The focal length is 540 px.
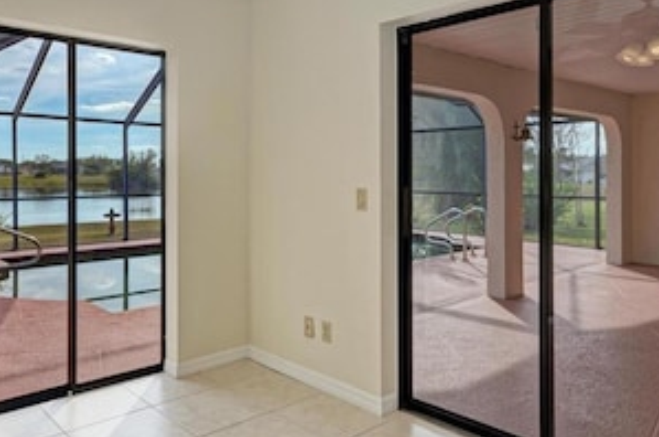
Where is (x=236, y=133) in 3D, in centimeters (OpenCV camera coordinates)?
(-69, -63, 376)

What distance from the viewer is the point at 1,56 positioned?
2797mm

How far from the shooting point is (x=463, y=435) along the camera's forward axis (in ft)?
9.79

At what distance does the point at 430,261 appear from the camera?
3.27 meters

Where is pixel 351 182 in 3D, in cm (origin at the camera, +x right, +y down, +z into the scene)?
(10, -24, 321)

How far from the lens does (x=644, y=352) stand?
106 inches

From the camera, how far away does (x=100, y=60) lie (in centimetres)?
320

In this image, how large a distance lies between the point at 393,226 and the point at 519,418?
3.75ft

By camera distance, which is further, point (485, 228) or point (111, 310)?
point (111, 310)

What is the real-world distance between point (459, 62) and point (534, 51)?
1.53ft

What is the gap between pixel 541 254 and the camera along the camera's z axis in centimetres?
271

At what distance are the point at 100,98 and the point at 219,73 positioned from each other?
2.71 feet

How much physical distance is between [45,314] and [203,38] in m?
2.58

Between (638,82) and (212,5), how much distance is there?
8.37ft

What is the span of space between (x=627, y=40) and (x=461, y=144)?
0.89 meters

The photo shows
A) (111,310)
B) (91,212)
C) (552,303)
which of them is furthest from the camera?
(111,310)

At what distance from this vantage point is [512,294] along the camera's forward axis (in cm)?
297

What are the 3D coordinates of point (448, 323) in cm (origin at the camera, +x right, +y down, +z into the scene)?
(66, 58, 332)

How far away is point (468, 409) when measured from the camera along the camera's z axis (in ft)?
10.2

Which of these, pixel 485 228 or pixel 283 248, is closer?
pixel 485 228

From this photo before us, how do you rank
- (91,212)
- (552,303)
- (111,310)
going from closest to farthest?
(552,303) → (91,212) → (111,310)

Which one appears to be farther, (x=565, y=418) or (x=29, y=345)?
(x=29, y=345)

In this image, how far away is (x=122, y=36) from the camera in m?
3.11
